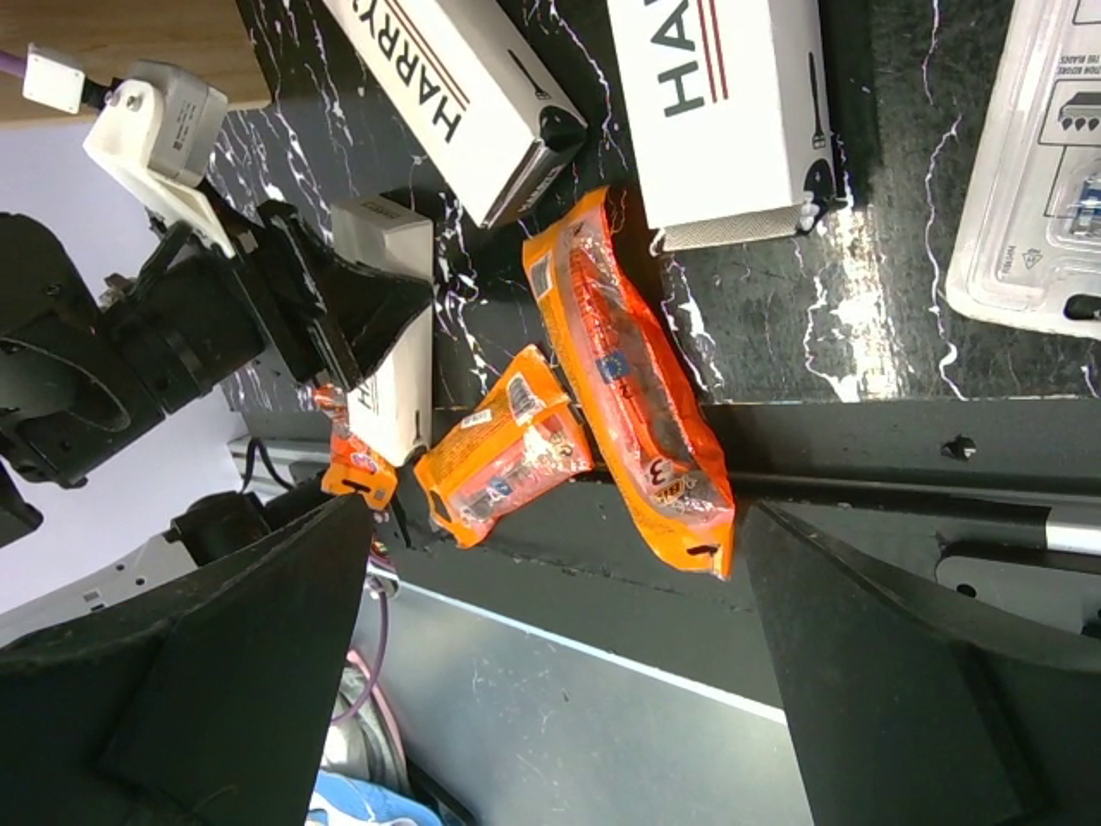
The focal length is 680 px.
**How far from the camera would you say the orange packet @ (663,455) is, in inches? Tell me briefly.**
The orange packet @ (663,455) sits about 11.6in away.

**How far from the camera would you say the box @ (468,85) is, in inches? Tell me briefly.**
The box @ (468,85) sits about 10.9in away.

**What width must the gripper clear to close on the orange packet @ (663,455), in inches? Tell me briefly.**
Somewhere near 1.8in.

